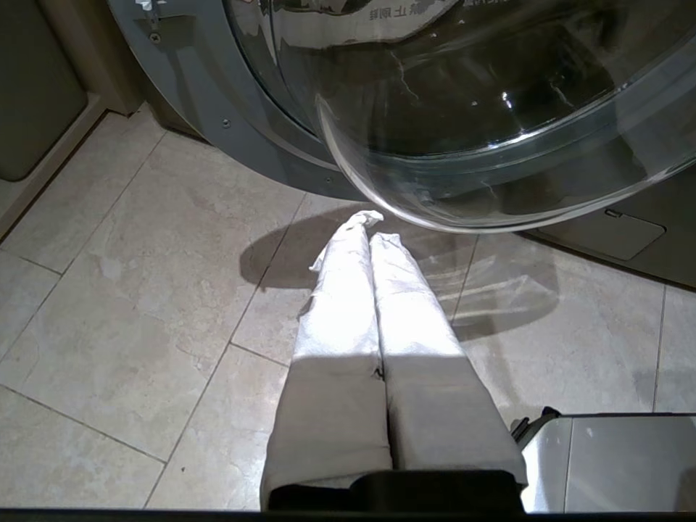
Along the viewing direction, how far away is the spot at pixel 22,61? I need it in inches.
I'd say 32.9 inches.
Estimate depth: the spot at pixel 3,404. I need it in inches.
29.7 inches.
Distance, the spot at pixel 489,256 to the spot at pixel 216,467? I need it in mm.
approx 595 millimetres
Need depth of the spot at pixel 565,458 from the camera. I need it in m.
The spot at pixel 565,458 sits about 0.484 metres away.
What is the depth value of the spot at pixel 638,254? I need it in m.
0.820 metres or so.
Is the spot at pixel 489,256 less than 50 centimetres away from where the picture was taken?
No.
